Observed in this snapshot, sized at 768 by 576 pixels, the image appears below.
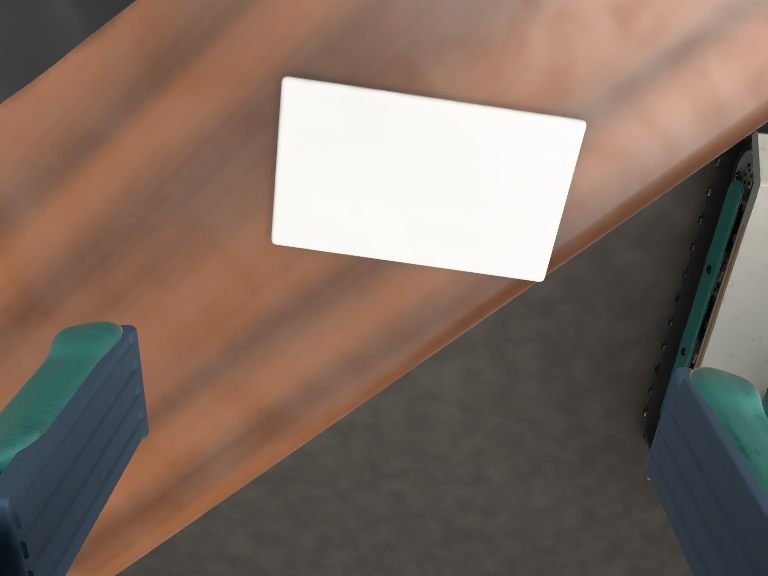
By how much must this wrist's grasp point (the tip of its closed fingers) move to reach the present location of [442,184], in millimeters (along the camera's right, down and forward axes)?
(17, -56, 108)

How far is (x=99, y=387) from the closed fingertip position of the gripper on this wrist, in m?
0.05

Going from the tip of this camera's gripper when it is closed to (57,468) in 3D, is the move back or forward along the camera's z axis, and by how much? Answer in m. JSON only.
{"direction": "back", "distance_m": 0.033}

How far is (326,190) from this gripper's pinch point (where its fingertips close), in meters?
0.13

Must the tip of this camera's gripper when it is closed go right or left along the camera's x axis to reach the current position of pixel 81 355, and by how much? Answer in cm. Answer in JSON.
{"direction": "left", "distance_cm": 5.3}

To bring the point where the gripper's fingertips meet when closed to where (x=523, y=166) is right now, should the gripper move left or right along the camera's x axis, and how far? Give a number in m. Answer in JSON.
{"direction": "right", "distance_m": 0.043}

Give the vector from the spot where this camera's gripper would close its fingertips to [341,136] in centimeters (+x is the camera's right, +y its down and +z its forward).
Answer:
(-1.7, -7.1, 10.2)

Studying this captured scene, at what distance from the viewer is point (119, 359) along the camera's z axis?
0.12 m

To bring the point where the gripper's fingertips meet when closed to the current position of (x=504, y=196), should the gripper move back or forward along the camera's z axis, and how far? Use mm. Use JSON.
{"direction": "forward", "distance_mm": 109}

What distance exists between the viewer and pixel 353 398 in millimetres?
294

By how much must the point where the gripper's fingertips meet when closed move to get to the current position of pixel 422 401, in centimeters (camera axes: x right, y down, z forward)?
(6.2, 17.1, 107.4)

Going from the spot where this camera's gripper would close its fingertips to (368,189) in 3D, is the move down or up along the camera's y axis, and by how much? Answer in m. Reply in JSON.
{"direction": "up", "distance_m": 0.054}

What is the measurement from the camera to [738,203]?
936 millimetres

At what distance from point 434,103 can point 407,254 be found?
0.179 ft

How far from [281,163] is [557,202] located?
95mm

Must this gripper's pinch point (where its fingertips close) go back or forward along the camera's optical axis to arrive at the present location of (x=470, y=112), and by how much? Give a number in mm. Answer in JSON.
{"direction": "forward", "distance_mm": 96}

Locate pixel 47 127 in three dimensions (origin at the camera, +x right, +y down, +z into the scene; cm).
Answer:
(-11.5, -5.5, 24.4)

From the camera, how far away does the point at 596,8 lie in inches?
8.60

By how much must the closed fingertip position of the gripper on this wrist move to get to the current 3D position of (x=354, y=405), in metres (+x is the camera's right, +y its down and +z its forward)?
(-0.015, 0.028, 0.163)

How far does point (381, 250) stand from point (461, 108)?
0.188 feet
